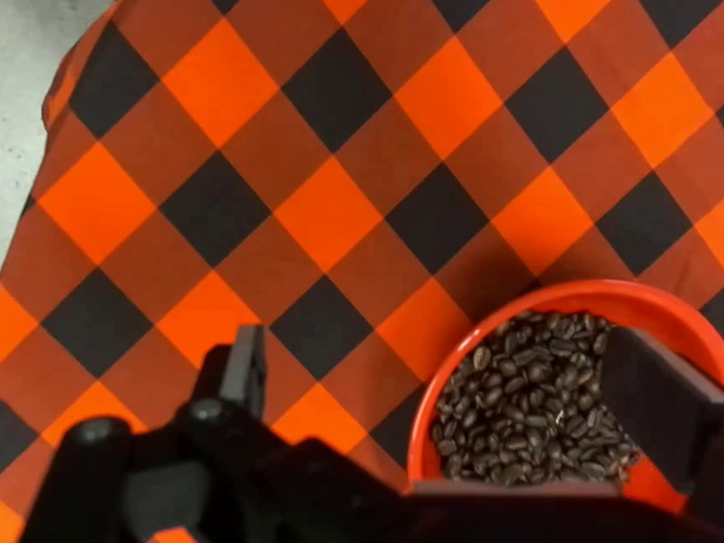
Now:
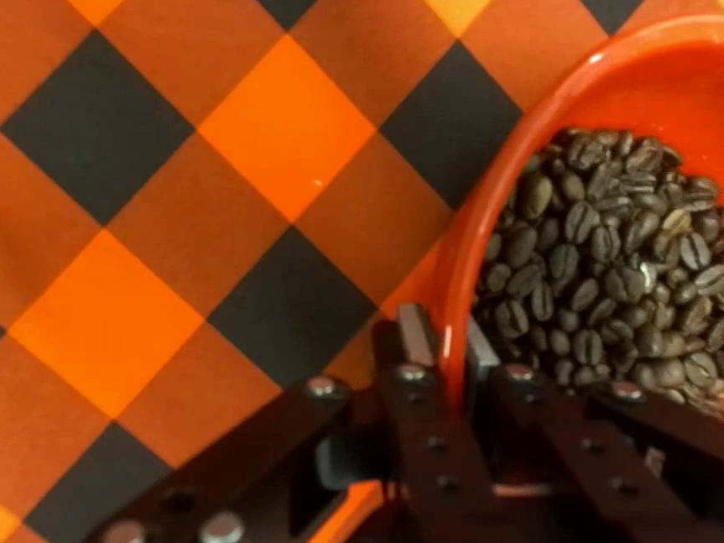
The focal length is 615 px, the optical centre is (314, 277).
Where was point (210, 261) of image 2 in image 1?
[375, 401]
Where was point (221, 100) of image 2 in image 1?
[391, 314]
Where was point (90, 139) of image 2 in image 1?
[317, 334]
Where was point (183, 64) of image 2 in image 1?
[372, 294]
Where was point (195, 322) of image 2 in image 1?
[363, 433]
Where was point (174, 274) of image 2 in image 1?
[354, 407]
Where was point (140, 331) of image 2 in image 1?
[332, 436]
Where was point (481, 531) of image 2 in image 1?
on the gripper
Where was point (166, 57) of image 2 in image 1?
[363, 291]
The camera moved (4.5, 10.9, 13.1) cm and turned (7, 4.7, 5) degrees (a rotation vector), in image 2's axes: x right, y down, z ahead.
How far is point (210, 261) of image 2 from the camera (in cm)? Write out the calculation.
Match in image 1: (375, 401)
Lens distortion: small
Corrected for the turn = (375, 401) rotated by (-7, -4.7, -5) degrees = (340, 477)
Shift in y = 477 - 261 = 216 px
Pixels from centre = 477 - 277 = 200 px
Depth = (focal length × move down - pixels from centre × move ahead) / shift = (615 × 10.9 - 200 × 13.1) / 216 = (6703.5 - 2620) / 216 = 4083.5 / 216 = 18.9 cm
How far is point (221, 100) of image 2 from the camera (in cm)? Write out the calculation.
Match in image 1: (391, 314)
Lens distortion: small
Corrected for the turn = (391, 314) rotated by (-7, -4.7, -5) degrees = (347, 385)
Shift in y = 385 - 100 = 285 px
Pixels from centre = 385 - 277 = 108 px
Depth = (focal length × move down - pixels from centre × move ahead) / shift = (615 × 10.9 - 108 × 13.1) / 285 = (6703.5 - 1414.8) / 285 = 5288.7 / 285 = 18.6 cm
